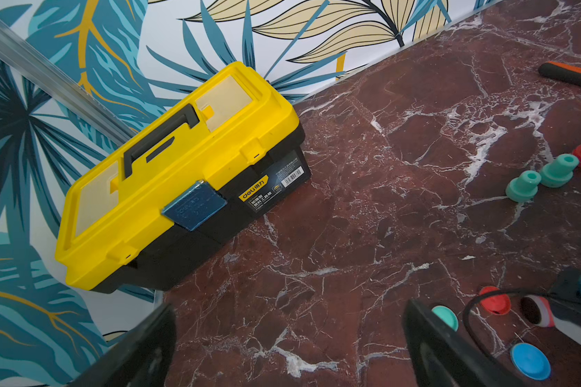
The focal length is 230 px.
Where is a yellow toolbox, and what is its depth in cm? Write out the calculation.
Location: (210, 165)
Edges: (66, 278), (291, 105)
Apparent size = √((291 − 66)² + (278 − 105)²) = 284 px
Physical size ≈ 35.1 cm
Depth = focal length × physical size / apparent size = 230 × 35.1 / 284 = 28.4 cm
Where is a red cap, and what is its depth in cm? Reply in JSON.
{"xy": [496, 304], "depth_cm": 25.5}
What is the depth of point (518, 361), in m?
0.23
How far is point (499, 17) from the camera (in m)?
0.47
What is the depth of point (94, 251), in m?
0.29
